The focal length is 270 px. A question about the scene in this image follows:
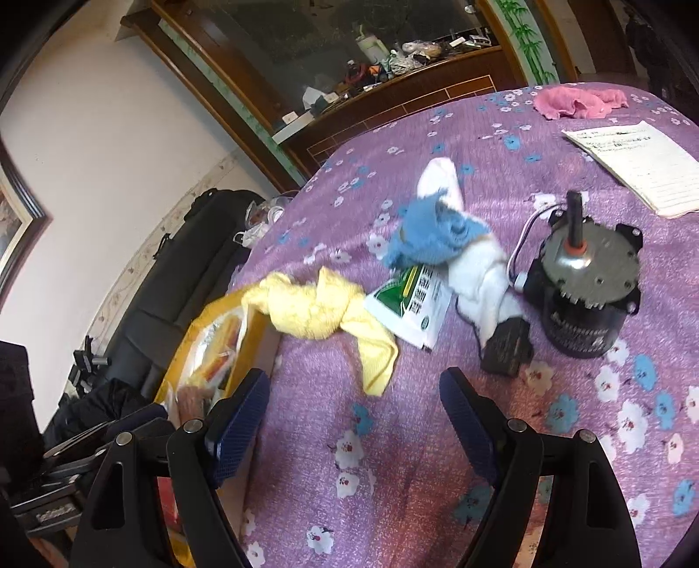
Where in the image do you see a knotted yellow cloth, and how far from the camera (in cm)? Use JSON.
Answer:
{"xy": [323, 315], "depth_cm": 20.3}

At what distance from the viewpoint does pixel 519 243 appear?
6.24 inches

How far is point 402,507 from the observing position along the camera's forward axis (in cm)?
11.5

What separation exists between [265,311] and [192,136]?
149.7cm

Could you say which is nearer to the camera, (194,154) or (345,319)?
(345,319)

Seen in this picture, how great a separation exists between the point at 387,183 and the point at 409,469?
13.46 inches

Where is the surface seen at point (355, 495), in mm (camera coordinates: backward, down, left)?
(-132, 115, -1)

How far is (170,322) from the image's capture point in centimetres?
86.9

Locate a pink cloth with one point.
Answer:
(577, 103)

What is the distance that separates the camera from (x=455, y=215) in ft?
0.490

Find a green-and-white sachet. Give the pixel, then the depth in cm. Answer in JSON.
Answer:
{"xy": [413, 306], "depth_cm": 17.4}

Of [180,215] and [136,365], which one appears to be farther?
[180,215]

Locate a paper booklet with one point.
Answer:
(638, 164)

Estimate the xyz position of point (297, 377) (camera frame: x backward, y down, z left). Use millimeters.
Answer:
(-221, 64, 47)

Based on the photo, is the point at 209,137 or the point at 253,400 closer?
the point at 253,400

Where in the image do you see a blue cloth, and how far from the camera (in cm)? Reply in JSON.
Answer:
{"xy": [433, 238], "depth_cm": 15.1}

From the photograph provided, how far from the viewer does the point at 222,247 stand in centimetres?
105.0

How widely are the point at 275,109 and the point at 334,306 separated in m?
1.397

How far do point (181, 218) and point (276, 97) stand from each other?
0.782 m

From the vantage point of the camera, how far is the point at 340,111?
37.37 inches

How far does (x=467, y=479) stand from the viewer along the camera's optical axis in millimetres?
108

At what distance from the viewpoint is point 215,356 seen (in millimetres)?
217

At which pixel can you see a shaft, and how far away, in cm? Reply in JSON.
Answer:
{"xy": [575, 224], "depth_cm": 8.4}
